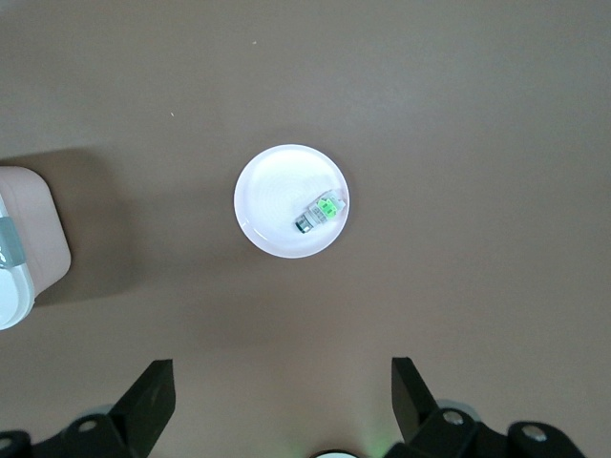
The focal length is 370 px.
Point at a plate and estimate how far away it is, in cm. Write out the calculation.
Pixel: (284, 176)
Endpoints: (251, 160), (332, 241)
Span in the image = √((332 − 251)² + (241 − 160)²) = 115 px
Real span ≈ 18.4 cm
Depth = focal length × real span / span in the image = 370 × 18.4 / 115 = 59.2 cm
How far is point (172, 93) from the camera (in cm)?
57.1
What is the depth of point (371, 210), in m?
0.612
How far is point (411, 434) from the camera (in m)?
0.118
